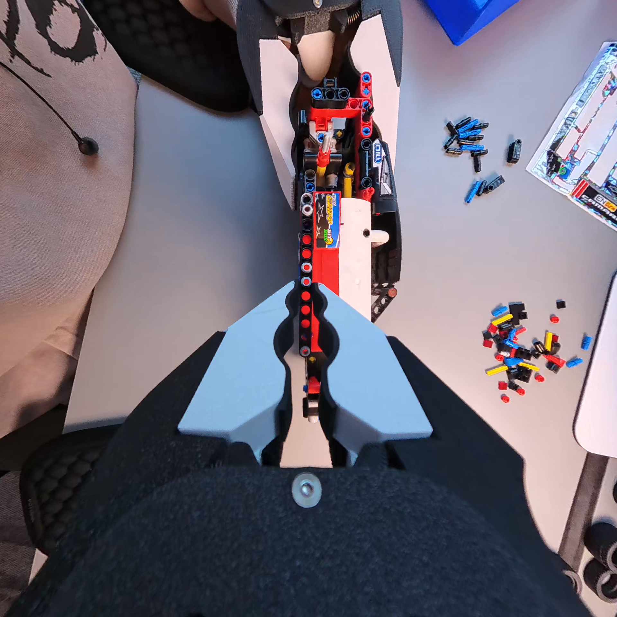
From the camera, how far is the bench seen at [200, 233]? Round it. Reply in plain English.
From the lens, the bench seen at [200, 233] is about 0.27 m away.
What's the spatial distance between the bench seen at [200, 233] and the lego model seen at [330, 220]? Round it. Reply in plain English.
Measured point to point, the bench seen at [200, 233] and the lego model seen at [330, 220] are 0.17 m apart.
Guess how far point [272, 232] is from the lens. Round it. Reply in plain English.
Relative to the camera, point [272, 232] sits at a depth of 0.27 m.
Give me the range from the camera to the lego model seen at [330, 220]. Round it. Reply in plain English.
Relative to the camera, the lego model seen at [330, 220] sits at a depth of 0.15 m.
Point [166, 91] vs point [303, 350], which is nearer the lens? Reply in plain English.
Comparing how far point [166, 91] and point [303, 350] are from the camera, the nearer is point [303, 350].
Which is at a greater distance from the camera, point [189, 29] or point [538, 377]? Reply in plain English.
Seen from the camera, of point [189, 29] and point [538, 377] the further one is point [538, 377].
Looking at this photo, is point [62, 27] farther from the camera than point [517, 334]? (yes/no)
no
